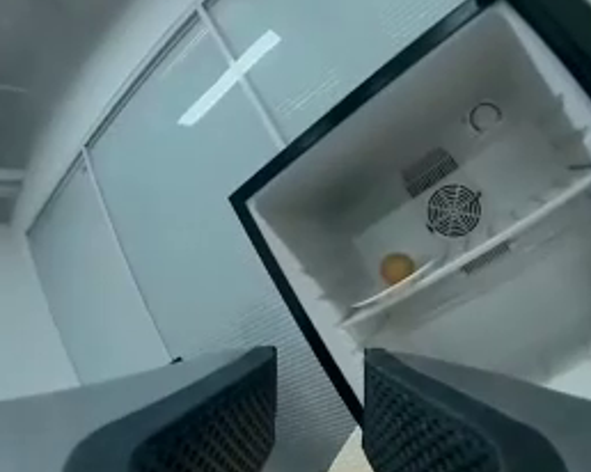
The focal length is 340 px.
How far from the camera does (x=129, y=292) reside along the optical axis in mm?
1772

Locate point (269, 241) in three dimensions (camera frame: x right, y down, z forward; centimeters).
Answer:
(-3.3, 0.8, 44.0)

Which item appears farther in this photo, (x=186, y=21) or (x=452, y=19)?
(x=186, y=21)

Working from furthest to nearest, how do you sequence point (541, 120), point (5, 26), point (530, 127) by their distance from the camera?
point (5, 26) → point (530, 127) → point (541, 120)

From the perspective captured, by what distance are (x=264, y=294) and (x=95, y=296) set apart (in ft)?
3.993

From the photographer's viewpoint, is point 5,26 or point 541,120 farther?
point 5,26

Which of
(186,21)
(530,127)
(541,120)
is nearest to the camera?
(541,120)

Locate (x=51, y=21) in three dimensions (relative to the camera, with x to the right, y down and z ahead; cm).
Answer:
(-178.9, -146.8, 190.8)

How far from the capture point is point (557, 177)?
0.422 meters

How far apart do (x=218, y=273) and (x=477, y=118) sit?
1224mm

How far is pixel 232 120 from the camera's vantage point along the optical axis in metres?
1.356

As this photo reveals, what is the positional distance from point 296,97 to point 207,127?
1.440ft

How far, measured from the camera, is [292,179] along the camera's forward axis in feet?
1.409

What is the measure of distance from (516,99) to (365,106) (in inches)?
10.28

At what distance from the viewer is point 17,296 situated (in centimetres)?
213.6

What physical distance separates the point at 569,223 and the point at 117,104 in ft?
6.500

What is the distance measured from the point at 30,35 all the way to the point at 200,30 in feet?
5.374

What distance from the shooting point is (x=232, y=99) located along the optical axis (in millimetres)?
1345

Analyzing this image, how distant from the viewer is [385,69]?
0.331 m

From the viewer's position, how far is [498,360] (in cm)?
50.5

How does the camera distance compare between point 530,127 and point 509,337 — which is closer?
point 530,127

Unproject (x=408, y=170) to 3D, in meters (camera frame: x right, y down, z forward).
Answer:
(0.184, -0.103, 0.534)

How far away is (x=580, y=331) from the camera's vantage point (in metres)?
0.409
